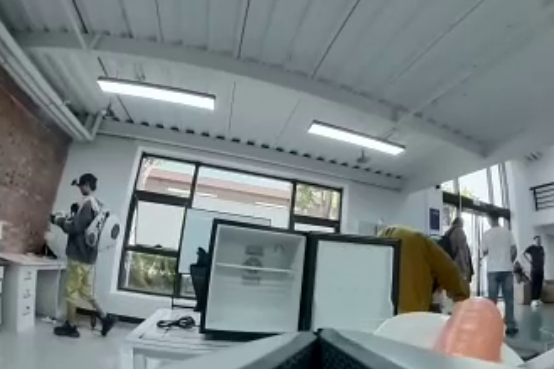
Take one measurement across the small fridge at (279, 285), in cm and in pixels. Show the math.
Actual size ≈ 86.3 cm
Endpoints: (209, 277), (397, 299)
Size in the image = √((397 - 209)² + (299 - 277)²) = 189 px
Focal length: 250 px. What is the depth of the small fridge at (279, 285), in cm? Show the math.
Distance from the camera = focal length · actual size / size in the image = 250 · 86.3 / 189 = 114.2 cm
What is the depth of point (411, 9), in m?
1.529
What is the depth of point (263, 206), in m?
4.275
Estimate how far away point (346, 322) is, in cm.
99.9
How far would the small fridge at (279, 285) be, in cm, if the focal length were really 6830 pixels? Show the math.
Distance from the camera = focal length · actual size / size in the image = 6830 · 86.3 / 189 = 3118.7 cm
